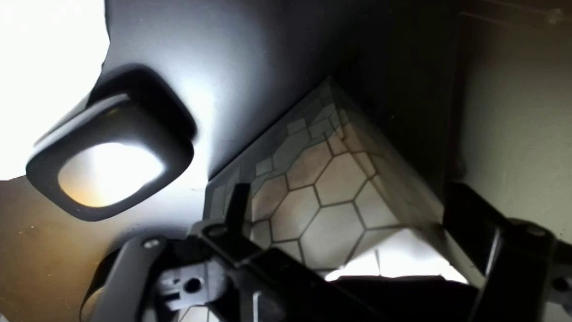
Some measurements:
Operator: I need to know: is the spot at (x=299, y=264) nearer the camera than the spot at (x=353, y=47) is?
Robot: yep
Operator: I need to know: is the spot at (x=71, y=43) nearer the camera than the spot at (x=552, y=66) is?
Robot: yep
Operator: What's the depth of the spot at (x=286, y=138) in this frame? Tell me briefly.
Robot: Roughly 200 millimeters from the viewpoint.
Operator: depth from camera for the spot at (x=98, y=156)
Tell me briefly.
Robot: Somewhere near 193 millimeters.
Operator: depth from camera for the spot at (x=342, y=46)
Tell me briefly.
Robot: 205 millimeters, roughly.
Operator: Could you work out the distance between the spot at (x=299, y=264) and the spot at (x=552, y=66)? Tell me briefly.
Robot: Approximately 223 millimeters.
